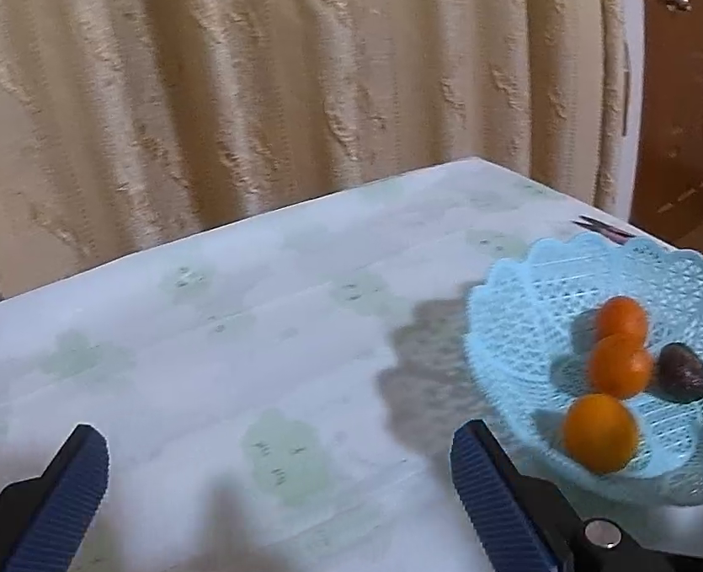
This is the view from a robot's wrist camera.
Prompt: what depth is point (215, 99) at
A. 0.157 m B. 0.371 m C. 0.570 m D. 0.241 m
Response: C

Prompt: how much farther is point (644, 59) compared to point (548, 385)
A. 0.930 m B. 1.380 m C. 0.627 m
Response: A

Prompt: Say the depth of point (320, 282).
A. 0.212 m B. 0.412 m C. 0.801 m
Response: B

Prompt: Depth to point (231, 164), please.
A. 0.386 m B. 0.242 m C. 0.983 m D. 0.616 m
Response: D

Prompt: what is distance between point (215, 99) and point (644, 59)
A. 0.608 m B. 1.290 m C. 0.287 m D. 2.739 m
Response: B

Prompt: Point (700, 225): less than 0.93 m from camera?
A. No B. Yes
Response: A

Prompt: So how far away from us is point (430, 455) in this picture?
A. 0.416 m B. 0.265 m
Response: B

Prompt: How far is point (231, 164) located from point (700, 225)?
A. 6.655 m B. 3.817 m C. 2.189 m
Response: C

